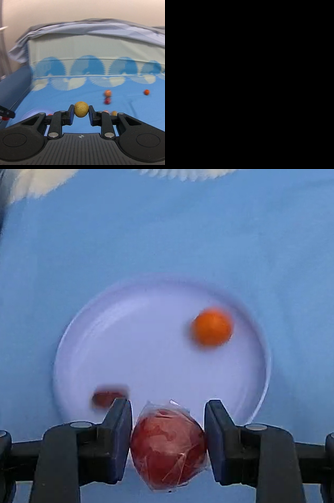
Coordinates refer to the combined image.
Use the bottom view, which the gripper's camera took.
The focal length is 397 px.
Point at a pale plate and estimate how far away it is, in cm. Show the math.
Location: (97, 330)
Edge pixels: (57, 349), (266, 351)
Span in the image = √((266 − 57)² + (351 − 349)²) = 209 px
Physical span ≈ 19.9 cm
Depth = focal length × physical span ÷ span in the image = 397 × 19.9 ÷ 209 = 37.8 cm
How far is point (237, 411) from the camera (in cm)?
34.5
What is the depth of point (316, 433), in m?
0.327
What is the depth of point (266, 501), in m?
0.068
